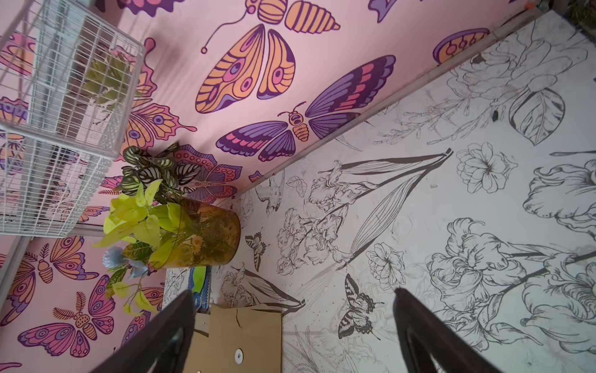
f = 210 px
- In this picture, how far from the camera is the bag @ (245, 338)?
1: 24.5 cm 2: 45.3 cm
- 2
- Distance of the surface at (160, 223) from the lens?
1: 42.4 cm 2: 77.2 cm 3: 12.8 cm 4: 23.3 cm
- 1
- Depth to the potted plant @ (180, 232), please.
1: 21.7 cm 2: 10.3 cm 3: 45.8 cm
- 3
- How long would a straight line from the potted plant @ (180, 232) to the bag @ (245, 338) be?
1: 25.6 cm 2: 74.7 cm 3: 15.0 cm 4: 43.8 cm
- 1
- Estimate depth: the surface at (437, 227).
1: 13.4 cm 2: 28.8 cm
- 2
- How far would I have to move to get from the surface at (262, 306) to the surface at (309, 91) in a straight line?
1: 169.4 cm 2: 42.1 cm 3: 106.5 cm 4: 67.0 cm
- 2
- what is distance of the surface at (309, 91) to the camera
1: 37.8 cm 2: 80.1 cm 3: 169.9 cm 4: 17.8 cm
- 1
